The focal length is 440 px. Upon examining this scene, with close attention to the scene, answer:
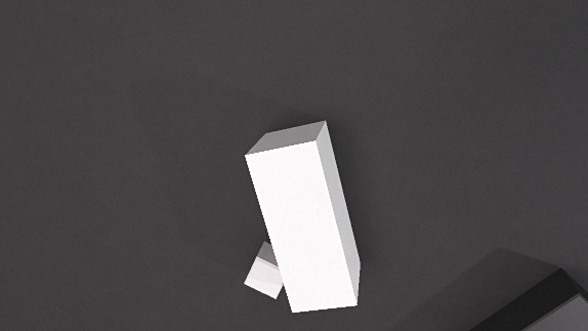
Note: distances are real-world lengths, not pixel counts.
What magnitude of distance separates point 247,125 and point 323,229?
0.076m

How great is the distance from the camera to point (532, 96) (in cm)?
22.1

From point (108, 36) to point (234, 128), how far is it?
87mm

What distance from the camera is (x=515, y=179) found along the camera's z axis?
0.236 metres

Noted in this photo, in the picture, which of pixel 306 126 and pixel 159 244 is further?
pixel 159 244

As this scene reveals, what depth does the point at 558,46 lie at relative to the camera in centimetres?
21.2

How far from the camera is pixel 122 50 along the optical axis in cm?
25.3

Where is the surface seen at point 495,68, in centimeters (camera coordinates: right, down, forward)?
(10.0, -4.9, 22.0)

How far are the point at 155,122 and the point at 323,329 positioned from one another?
16.9 centimetres

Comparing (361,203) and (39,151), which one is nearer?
(361,203)

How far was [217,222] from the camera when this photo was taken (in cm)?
27.8

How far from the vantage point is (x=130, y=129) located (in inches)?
10.55

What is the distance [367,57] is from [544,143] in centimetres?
10.2

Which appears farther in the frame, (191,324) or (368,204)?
(191,324)

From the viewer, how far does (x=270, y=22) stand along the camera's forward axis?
23.3 cm

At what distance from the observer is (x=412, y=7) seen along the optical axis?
0.218 meters

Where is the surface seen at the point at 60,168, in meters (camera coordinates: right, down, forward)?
(-0.150, 0.002, 0.286)
